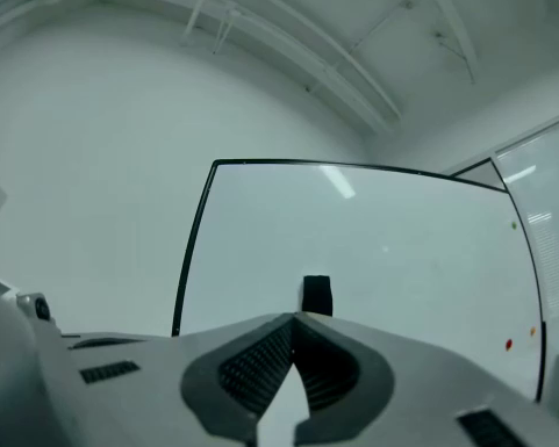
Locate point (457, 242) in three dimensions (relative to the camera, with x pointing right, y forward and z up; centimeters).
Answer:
(48.1, 34.1, -5.2)

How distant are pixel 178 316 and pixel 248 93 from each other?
143.0 cm

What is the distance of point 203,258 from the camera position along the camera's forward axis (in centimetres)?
38.2

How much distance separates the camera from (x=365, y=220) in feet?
1.280

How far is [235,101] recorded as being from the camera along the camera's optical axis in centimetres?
104.0

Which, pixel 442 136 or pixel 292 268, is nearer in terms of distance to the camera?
pixel 292 268

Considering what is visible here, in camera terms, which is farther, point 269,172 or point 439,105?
point 439,105

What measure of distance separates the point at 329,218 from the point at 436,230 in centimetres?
29.9

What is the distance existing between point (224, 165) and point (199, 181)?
328 mm

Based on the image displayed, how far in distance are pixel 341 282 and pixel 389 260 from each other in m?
0.127

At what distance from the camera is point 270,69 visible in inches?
56.81

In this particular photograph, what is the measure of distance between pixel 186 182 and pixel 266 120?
0.774 m

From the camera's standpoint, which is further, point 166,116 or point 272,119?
point 272,119

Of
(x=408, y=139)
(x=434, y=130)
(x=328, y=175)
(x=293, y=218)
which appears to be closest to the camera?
(x=293, y=218)

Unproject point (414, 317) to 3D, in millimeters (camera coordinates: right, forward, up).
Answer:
(285, 287, -205)

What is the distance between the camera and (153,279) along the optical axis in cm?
53.8

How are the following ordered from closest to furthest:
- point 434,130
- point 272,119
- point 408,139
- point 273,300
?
1. point 273,300
2. point 272,119
3. point 434,130
4. point 408,139

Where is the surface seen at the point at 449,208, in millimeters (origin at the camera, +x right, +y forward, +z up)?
(498, 383, 45)

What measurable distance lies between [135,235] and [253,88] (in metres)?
1.324

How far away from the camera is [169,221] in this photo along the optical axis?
24.81 inches

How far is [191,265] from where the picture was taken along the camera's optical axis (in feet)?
1.237

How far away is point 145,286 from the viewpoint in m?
0.516

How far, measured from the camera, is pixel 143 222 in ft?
1.882
